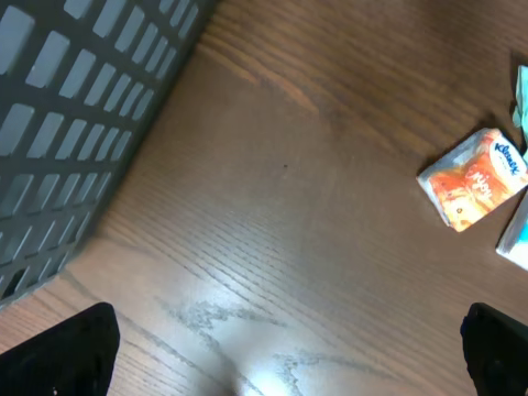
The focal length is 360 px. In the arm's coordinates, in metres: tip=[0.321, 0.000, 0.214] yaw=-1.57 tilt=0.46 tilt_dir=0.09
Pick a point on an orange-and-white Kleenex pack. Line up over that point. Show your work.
Orange-and-white Kleenex pack: at (480, 174)
Spot straight below the gripper: (295, 235)
Offset right in the picture ~ 0.142 m
Offset up in the picture ~ 0.054 m
Picture right, in the arm's axes = (cos(yaw), sin(yaw)) = (cos(-1.57), sin(-1.57)) = (0.001, -1.000)
Picture up, in the arm's axes = (-sin(yaw), cos(yaw)) = (1.000, 0.001)
Move = offset right * picture right + offset up * picture up = 0.142 * (0.001, -1.000) + 0.054 * (1.000, 0.001) = (0.054, -0.142) m
Target = tip + move = (0.321, 0.000) + (0.054, -0.142) = (0.375, -0.142) m
Distance to move = sqrt(0.054**2 + (-0.142)**2) = 0.152 m
Lined up to begin with (within 0.02 m)? 0.152 >= 0.02, so no
